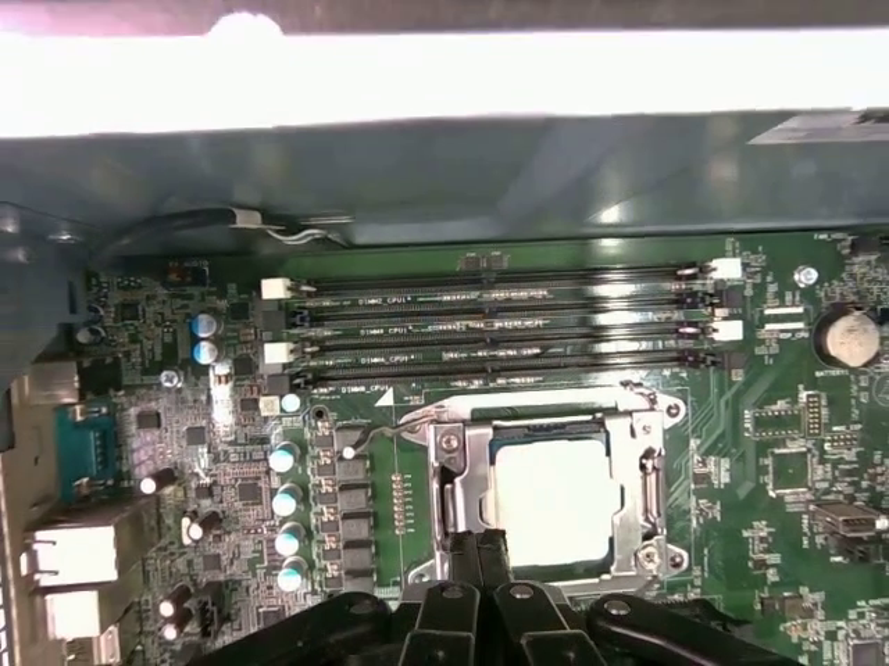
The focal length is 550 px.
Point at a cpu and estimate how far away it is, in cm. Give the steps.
Pixel: (552, 501)
Opposite edges: (495, 503), (620, 503)
Span in the image = 620 - 495 = 125 px
Real span ≈ 4.5 cm
Depth = focal length × real span / span in the image = 550 × 4.5 / 125 = 19.8 cm
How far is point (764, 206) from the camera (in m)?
0.150
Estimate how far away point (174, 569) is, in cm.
19.4
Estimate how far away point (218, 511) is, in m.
0.194
